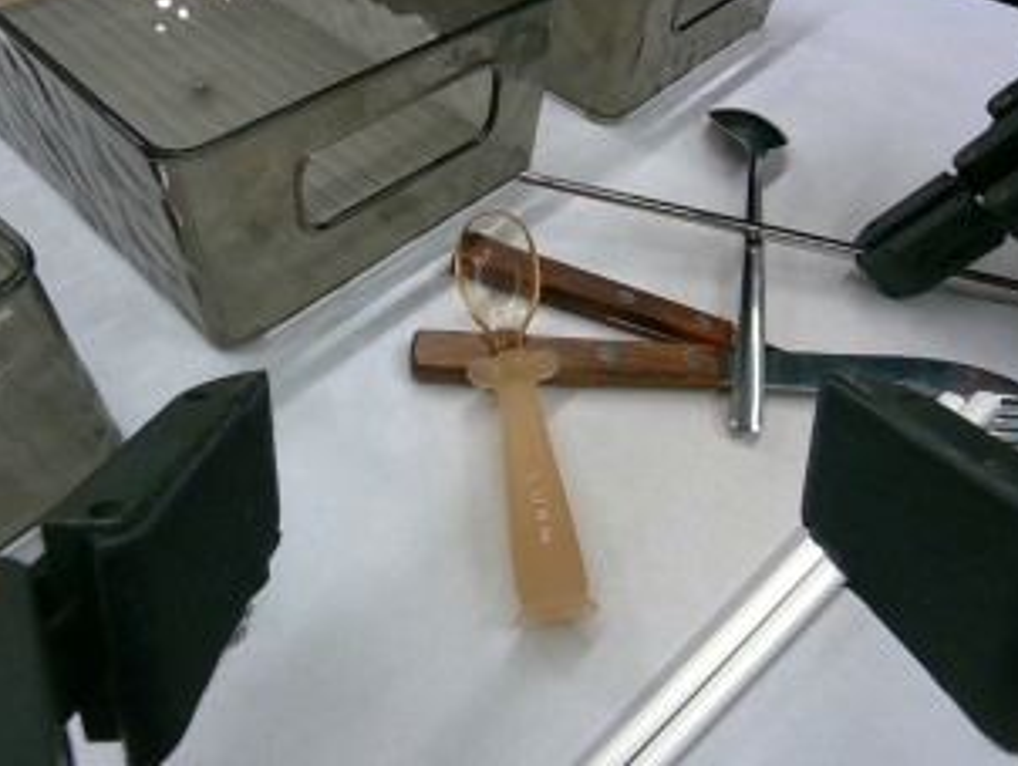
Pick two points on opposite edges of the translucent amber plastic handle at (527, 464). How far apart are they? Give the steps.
Real span ≈ 7.8 cm
Edges: (511, 353), (552, 623)
Apparent span = √((552 - 511)² + (623 - 353)²) = 273 px
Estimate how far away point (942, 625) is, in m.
0.075
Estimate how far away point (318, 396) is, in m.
0.226
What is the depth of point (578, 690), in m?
0.179
